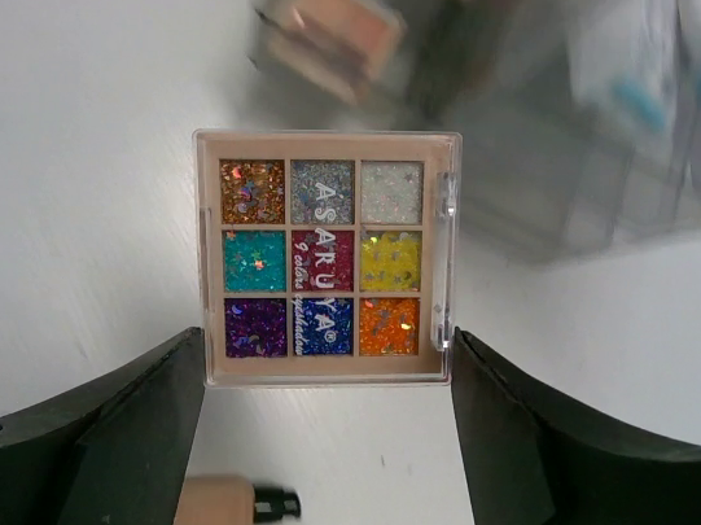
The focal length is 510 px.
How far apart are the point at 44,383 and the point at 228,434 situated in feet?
0.370

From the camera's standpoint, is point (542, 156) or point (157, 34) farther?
point (157, 34)

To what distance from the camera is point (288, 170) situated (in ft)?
0.444

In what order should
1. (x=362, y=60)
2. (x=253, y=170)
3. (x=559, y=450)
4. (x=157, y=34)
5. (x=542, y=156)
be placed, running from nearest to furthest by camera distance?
(x=559, y=450)
(x=253, y=170)
(x=542, y=156)
(x=362, y=60)
(x=157, y=34)

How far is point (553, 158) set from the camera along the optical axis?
27.3cm

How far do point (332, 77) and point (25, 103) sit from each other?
190 millimetres

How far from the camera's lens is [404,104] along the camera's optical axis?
0.402 m

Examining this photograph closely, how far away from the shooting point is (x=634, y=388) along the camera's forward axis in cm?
42.6

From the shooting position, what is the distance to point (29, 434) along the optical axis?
71mm

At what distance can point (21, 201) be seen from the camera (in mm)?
305

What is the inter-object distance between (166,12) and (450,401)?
0.340 meters

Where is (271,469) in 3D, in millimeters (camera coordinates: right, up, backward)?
(-52, -136, -325)

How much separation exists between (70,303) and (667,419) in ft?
1.567

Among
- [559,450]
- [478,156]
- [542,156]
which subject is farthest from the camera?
[478,156]

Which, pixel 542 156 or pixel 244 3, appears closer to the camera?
pixel 542 156

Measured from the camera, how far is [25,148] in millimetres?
311

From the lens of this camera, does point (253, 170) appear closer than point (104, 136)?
Yes

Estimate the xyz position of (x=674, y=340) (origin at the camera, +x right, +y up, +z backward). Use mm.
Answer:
(291, -70, -448)

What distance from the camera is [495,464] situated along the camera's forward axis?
0.103 m

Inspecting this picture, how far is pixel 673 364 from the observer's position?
0.443m

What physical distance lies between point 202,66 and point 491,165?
0.681 ft

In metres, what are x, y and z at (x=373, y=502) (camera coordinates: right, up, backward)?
(0.016, -0.166, -0.342)

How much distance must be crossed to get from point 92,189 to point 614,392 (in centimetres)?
42.6
